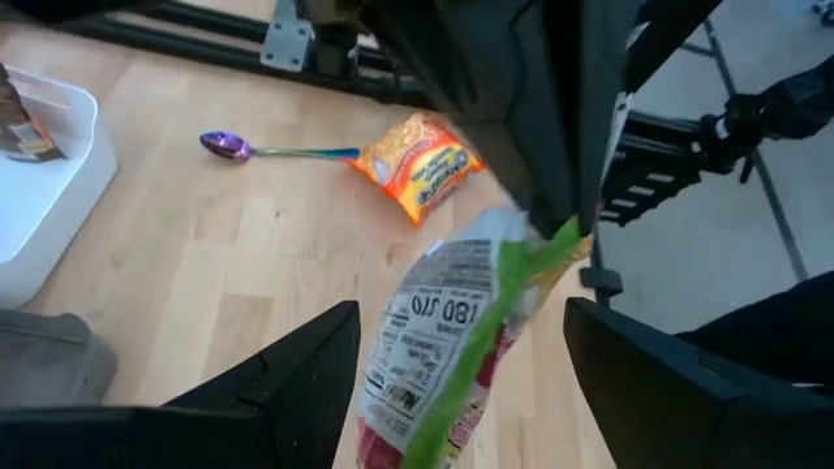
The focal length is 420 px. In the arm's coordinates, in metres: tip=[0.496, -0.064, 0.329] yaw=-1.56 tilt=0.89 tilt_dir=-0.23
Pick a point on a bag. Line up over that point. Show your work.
Bag: pixel (443, 341)
Going straight down, the gripper lands at: (459, 312)
Error right in the picture: about -0.002 m
Error up in the picture: about -0.006 m
Picture right, in the arm's axes = (cos(yaw), sin(yaw)) = (cos(-1.56), sin(-1.56)) = (0.011, -1.000)
Picture up, in the arm's axes = (-sin(yaw), cos(yaw)) = (1.000, 0.011)
Move = error right * picture right + error up * picture up = -0.002 * (0.011, -1.000) + (-0.006) * (1.000, 0.011) = (-0.006, 0.002) m
Target = tip + move = (0.496, -0.064) + (-0.006, 0.002) = (0.490, -0.062) m
Length of the move = sqrt((-0.006)^2 + 0.002^2) = 0.006 m
Lined up to begin with (within 0.02 m)? 0.006 < 0.02, so yes
